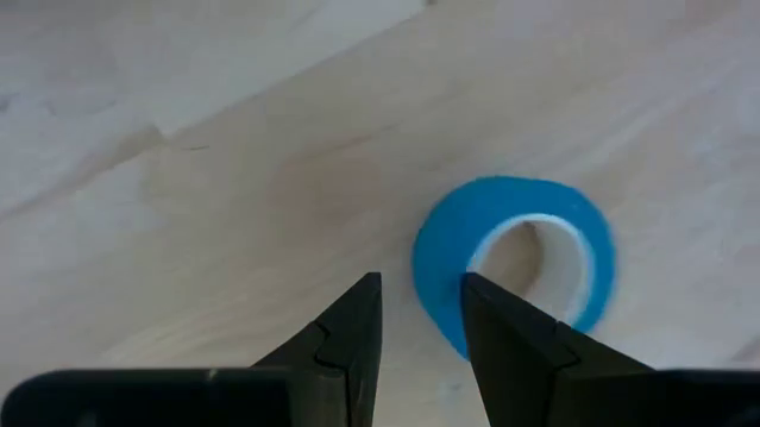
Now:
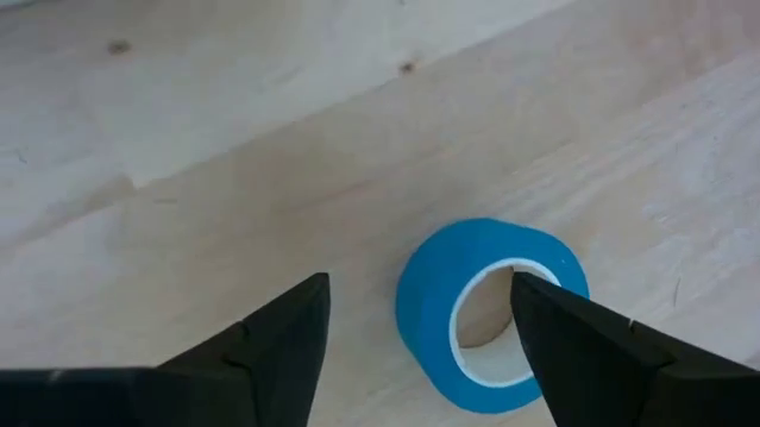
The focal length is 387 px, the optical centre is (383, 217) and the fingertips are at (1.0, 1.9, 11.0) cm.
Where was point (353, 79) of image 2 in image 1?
[373, 16]
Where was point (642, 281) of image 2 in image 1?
[689, 225]
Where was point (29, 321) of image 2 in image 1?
[75, 270]
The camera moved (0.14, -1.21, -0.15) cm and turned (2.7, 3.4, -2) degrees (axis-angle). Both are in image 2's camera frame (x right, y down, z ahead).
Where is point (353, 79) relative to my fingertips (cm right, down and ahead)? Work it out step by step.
Same point in image 1: (373, 16)
Lens distortion: small
Corrected for the turn = (373, 16) rotated by (-2.7, -3.4, 2) degrees = (357, 37)
Parallax in y = 37 - 79 = -42 px
Pixels from centre = 37 - 217 = -180 px
Depth = (focal length × move down - pixels from centre × move ahead) / parallax = (387 × (-1.21) - (-180) × (-0.15)) / (-42) = (-468.27 - 27) / (-42) = -495.27 / (-42) = 11.8 cm
Right of the camera = (x - centre x) × depth / focal length = (353 - 383) × 11.8 / 387 = -0.9 cm
Down from the camera = (y - centre y) × depth / focal length = (79 - 217) × 11.8 / 387 = -4.2 cm
Offset = (right, down, depth) - fingertips = (-0.9, -4.2, 11.8) - (1.0, 1.9, 11.0) = (-1.9, -6.1, 0.8) cm
Would the fingertips close on that exact spot? no
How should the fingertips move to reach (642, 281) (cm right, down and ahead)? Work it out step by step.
Same point in image 1: (689, 225)
Lens distortion: small
Corrected for the turn = (689, 225) rotated by (-2.7, -3.4, 2) degrees = (653, 252)
Parallax in y = 252 - 281 = -29 px
Pixels from centre = 252 - 217 = 35 px
Depth = (focal length × move down - pixels from centre × move ahead) / parallax = (387 × (-1.21) - 35 × (-0.15)) / (-29) = (-468.27 - (-5.25)) / (-29) = -463.02 / (-29) = 16.0 cm
Right of the camera ≈ 10.9 cm
Down from the camera ≈ 2.7 cm
Offset = (right, down, depth) - fingertips = (10.9, 2.7, 16.0) - (1.0, 1.9, 11.0) = (9.9, 0.8, 5.0) cm
Would the fingertips close on that exact spot? no
